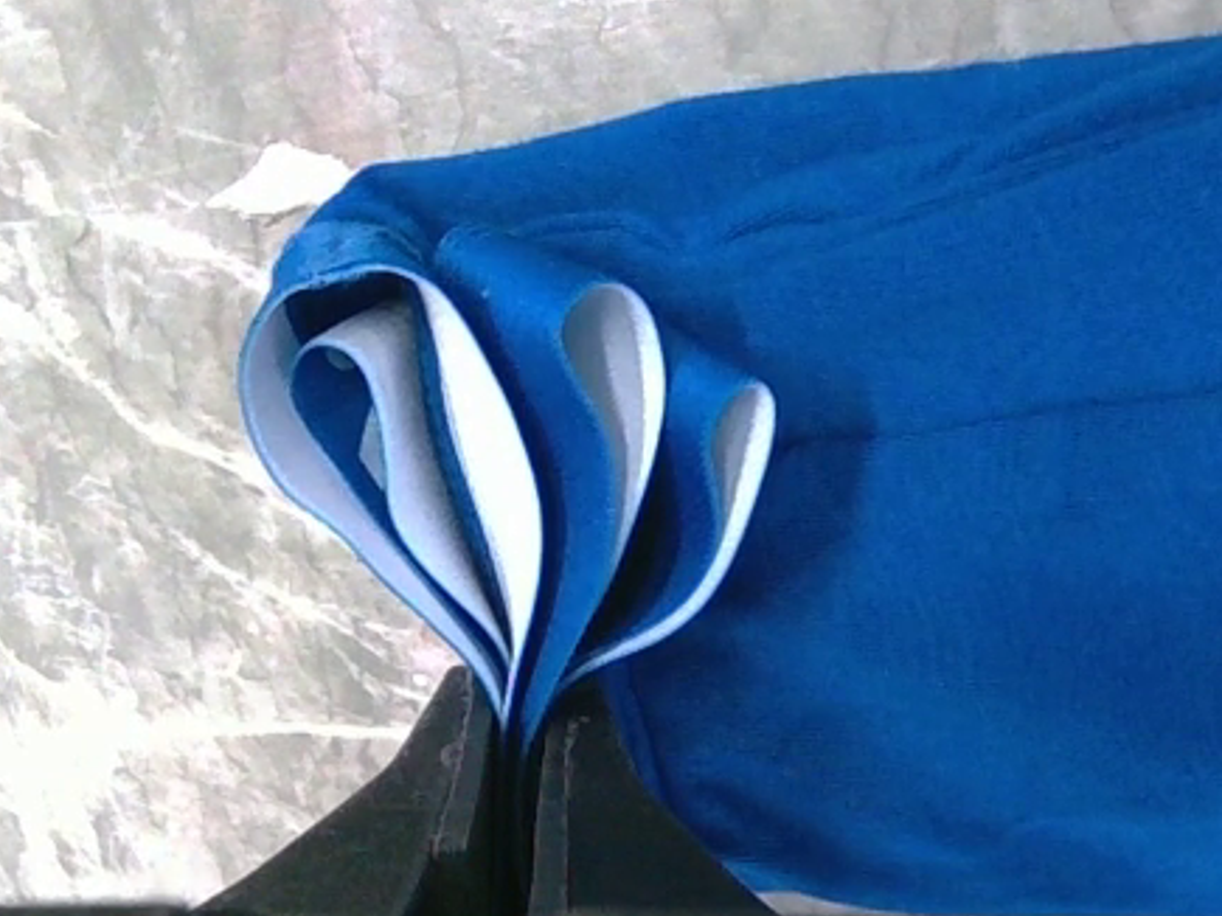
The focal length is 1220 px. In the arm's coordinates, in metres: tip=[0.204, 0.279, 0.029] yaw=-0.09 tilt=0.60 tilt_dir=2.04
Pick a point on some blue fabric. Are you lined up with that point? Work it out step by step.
Blue fabric: at (1220, 622)
Spot straight below the gripper: (568, 654)
Error right in the picture ≈ 0.076 m
Error up in the picture ≈ 0.017 m
Picture right, in the arm's axes = (cos(yaw), sin(yaw)) = (cos(-0.09), sin(-0.09)) = (0.996, -0.090)
Picture up, in the arm's axes = (-sin(yaw), cos(yaw)) = (0.090, 0.996)
Move = error right · picture right + error up · picture up = 0.076 · (0.996, -0.090) + 0.017 · (0.090, 0.996) = (0.077, 0.010) m
New position = tip + move = (0.204, 0.279) + (0.077, 0.010) = (0.281, 0.289) m
Length of the move = √(0.077² + 0.010²) = 0.078 m
Lined up (within 0.02 m)? 0.078 ≥ 0.02, so no
